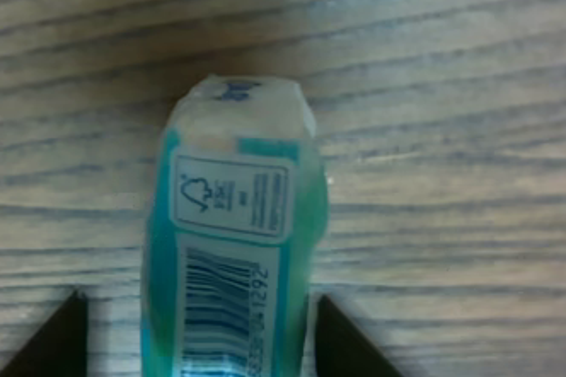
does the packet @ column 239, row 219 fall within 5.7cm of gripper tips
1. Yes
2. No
1
